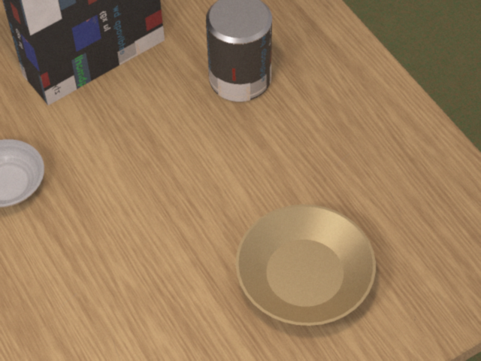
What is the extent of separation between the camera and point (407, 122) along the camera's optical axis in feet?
4.135

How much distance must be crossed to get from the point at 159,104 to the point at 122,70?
7.0 centimetres

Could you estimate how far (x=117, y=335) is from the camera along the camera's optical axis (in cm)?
110.9

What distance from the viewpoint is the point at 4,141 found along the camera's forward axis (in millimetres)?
1221

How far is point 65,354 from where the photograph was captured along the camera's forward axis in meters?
1.098

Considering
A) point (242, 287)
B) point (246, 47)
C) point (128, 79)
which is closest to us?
point (242, 287)

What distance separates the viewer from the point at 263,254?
3.780 feet

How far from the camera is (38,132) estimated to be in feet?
4.127

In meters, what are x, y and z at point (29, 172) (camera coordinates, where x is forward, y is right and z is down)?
(1.219, -0.236, -0.009)

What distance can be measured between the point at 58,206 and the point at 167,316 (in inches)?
7.28

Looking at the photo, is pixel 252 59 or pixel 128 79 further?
pixel 128 79

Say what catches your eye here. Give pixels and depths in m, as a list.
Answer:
- can (239, 48): 1.198 m

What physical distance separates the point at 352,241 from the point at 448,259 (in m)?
0.104

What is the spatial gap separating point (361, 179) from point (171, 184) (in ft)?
0.697

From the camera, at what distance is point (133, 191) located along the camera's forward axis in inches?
47.63

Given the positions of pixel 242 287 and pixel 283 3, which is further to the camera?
pixel 283 3

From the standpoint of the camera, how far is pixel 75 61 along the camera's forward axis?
125.6 cm

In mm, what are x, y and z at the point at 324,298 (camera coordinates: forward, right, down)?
(1126, 87, 122)
